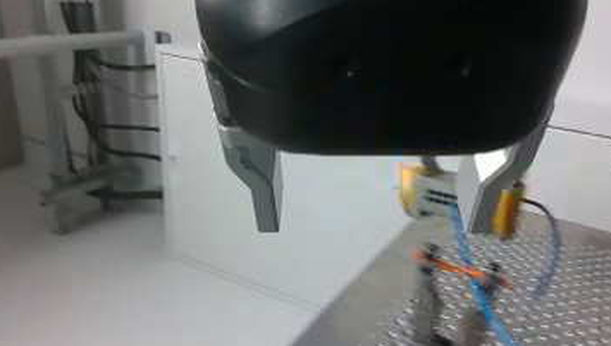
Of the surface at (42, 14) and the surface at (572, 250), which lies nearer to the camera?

The surface at (572, 250)

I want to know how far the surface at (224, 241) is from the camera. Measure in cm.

166 cm

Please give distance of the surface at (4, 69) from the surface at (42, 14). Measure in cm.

66 cm

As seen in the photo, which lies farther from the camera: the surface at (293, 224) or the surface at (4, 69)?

The surface at (4, 69)

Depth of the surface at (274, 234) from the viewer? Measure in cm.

155 cm

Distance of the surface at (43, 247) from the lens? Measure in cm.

186 cm

